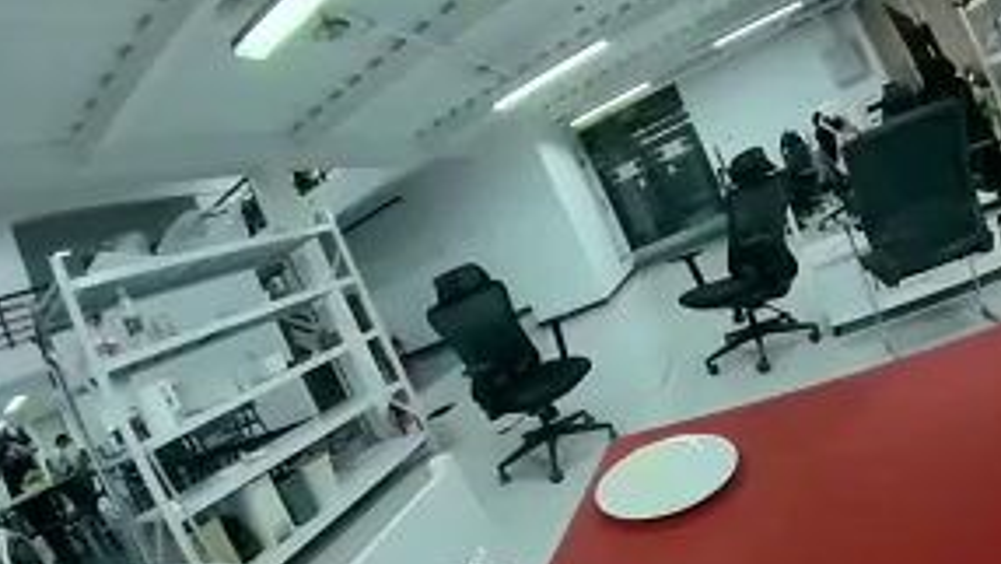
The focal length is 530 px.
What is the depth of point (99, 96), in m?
2.44
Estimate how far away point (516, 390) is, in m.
2.61
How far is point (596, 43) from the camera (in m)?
4.26
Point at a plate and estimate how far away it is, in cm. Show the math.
Position in the image: (670, 474)
Opposite edges: (595, 503), (738, 455)
Size in pixels = √((738 - 595)² + (503 - 455)²) = 151 px
Real size ≈ 15.2 cm
Depth = focal length · real size / size in pixels = 530 · 15.2 / 151 = 53.4 cm
